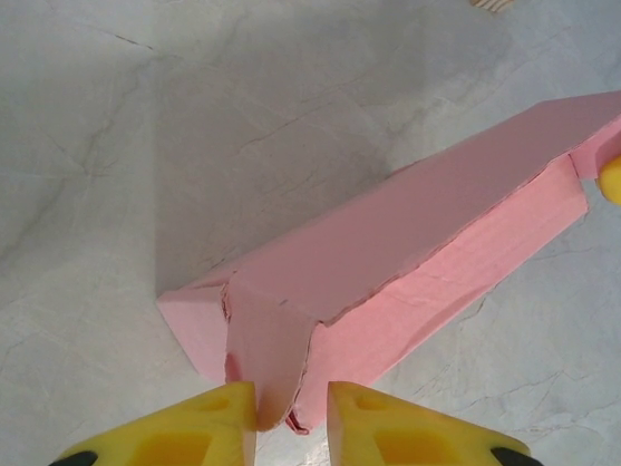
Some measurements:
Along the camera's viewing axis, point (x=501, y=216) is 14cm out.
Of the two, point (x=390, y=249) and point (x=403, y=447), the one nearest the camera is point (x=403, y=447).
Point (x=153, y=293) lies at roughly 19cm from the camera.
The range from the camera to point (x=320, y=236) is 12cm.
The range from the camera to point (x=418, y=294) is 12cm.
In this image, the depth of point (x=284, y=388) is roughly 9cm.
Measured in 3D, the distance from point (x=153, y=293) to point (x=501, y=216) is 14cm.
